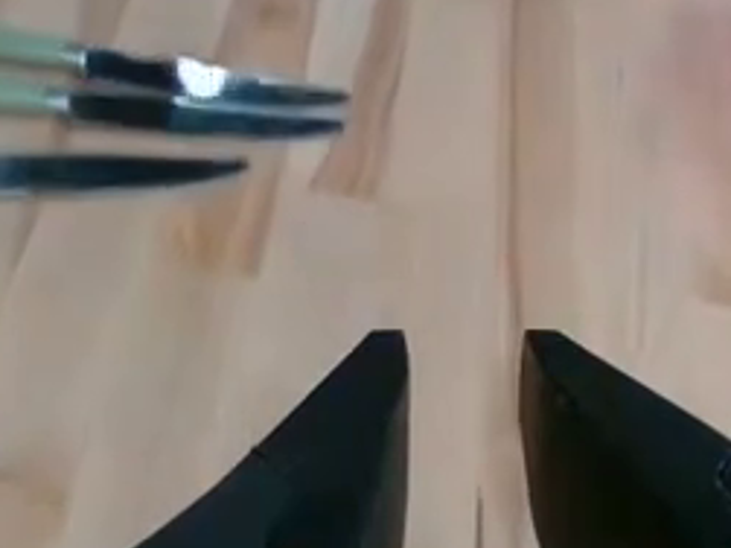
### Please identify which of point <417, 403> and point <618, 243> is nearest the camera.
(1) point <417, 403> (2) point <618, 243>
(1) point <417, 403>

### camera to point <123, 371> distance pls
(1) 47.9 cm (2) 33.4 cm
(2) 33.4 cm

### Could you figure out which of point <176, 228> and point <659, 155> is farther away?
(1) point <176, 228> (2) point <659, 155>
(2) point <659, 155>

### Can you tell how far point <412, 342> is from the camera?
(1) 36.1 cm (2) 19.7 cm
(1) 36.1 cm

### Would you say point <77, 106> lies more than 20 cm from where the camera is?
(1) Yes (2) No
(1) Yes

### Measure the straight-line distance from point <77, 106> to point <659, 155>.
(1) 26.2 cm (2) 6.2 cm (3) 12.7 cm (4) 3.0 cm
(1) 26.2 cm

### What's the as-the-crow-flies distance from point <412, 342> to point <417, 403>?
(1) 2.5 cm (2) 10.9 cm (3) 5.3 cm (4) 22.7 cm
(1) 2.5 cm

